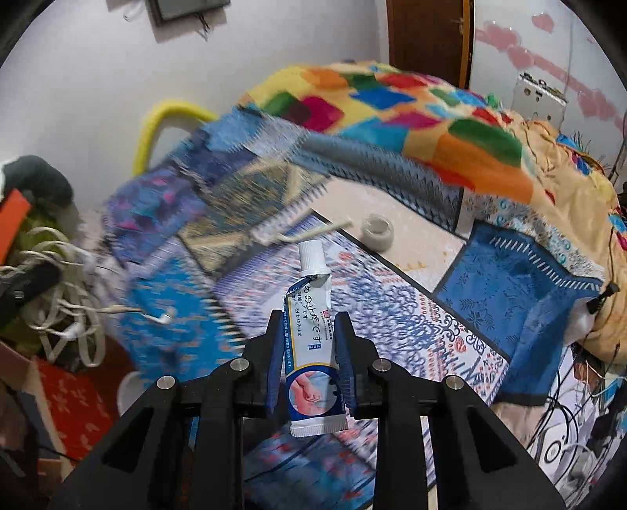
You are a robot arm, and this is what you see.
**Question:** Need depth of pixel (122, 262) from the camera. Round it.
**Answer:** That's 32 cm.

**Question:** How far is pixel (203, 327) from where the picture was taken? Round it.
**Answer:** It's about 25 cm away.

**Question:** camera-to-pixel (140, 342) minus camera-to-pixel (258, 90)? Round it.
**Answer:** Depth difference is -34 cm.

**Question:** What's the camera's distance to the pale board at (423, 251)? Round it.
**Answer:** I'd estimate 27 cm.

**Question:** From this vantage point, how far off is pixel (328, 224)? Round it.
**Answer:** Its depth is about 31 cm.

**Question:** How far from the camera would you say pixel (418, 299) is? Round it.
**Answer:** Maybe 24 cm.

